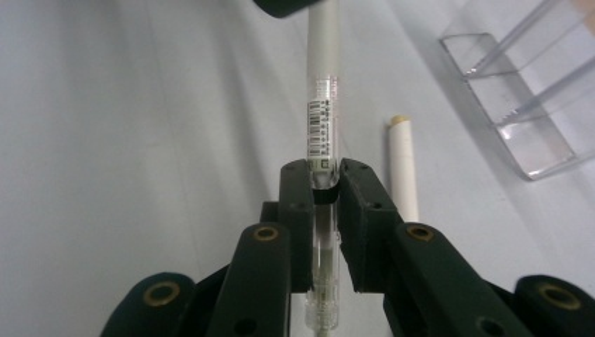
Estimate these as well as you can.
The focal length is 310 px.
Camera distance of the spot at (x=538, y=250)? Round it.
Approx. 18 cm
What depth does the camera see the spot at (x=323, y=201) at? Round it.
Approx. 9 cm
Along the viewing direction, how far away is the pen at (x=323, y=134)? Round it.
Approx. 9 cm
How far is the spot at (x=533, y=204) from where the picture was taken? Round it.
Approx. 19 cm
